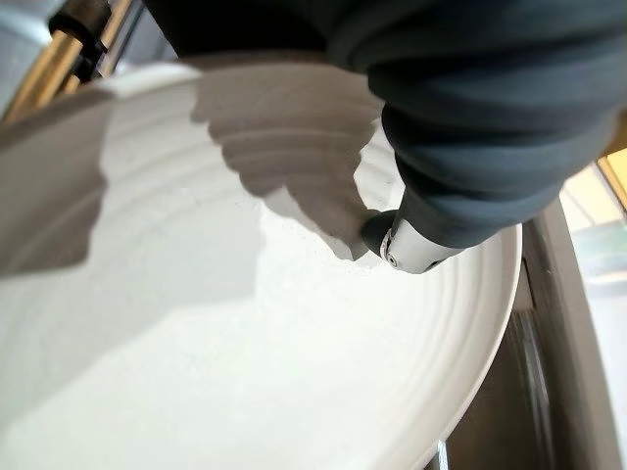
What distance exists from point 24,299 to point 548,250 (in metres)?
0.304

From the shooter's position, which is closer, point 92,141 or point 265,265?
point 92,141

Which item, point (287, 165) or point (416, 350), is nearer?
point (287, 165)

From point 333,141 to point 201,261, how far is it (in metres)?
0.070

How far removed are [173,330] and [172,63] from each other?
0.091m

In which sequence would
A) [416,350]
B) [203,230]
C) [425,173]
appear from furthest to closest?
[416,350] → [203,230] → [425,173]

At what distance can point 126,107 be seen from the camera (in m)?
0.082

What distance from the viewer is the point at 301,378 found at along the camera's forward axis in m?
0.141

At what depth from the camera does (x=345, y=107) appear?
0.367 feet

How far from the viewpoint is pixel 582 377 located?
0.682 ft

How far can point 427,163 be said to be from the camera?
0.064 m

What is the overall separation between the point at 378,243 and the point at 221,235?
6.6 centimetres

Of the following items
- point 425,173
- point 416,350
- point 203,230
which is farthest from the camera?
point 416,350

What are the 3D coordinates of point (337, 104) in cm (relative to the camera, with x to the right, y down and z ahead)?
(0.6, -5.3, 11.0)

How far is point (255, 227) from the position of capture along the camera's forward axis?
0.123m

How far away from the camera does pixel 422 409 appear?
0.167 meters

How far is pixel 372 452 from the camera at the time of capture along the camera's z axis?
15.9cm

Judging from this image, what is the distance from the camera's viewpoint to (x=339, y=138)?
0.122 m

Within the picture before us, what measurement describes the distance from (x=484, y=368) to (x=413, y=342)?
0.138ft

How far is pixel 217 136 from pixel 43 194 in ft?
0.173

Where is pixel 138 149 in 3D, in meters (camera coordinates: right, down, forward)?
(-0.057, -0.033, 0.096)

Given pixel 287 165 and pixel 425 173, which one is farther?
pixel 287 165

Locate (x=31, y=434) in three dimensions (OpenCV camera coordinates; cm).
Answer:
(-9.3, 5.8, 9.7)
